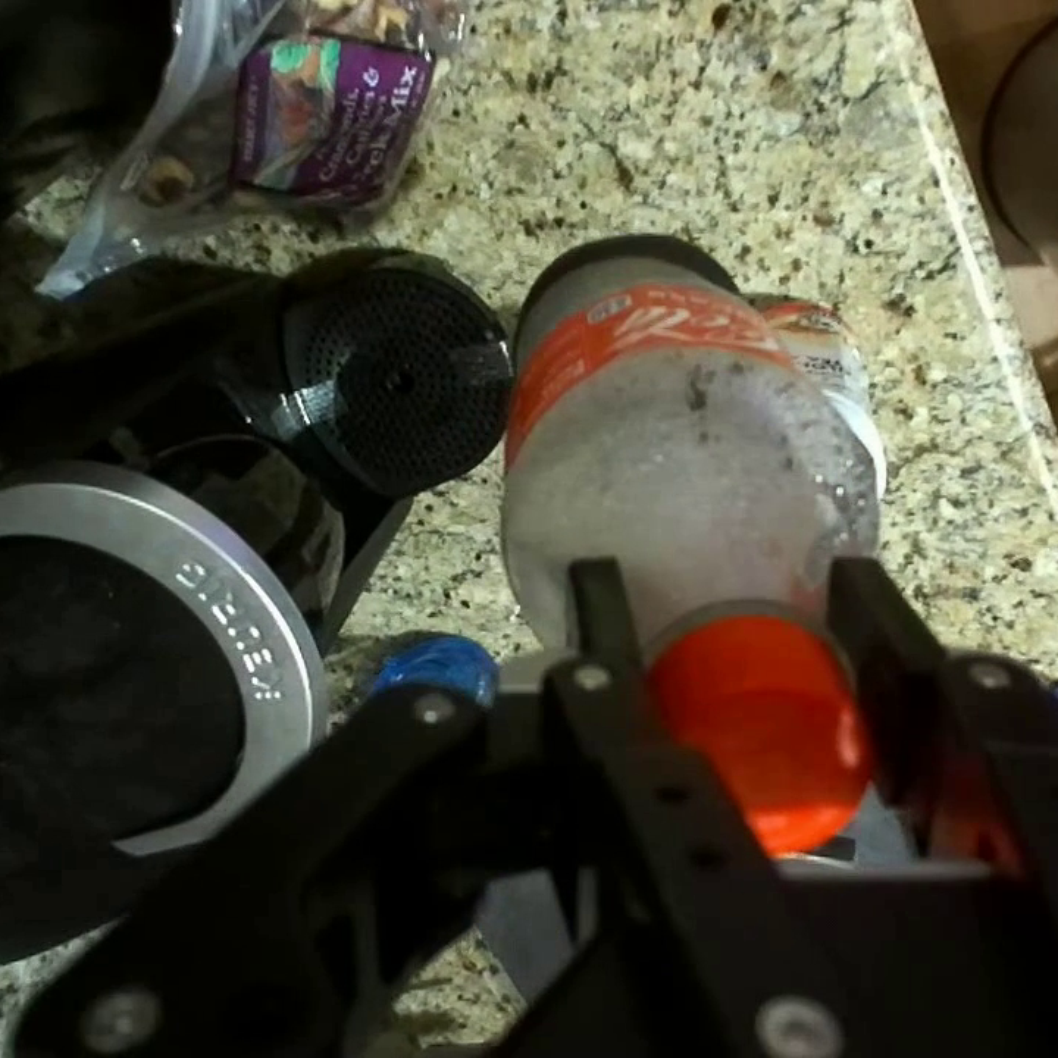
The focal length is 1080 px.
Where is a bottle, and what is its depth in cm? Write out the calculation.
Position in the image: (691, 472)
Endpoints: (503, 538), (874, 549)
Size in pixels = √((874 − 503)² + (549 − 538)²) = 371 px
Physical size ≈ 6.4 cm
Distance from the camera = focal length × physical size ÷ size in pixels = 1080 × 6.4 ÷ 371 = 18.6 cm
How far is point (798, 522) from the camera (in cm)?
17.3
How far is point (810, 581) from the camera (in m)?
0.169
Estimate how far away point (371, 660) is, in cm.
69.6
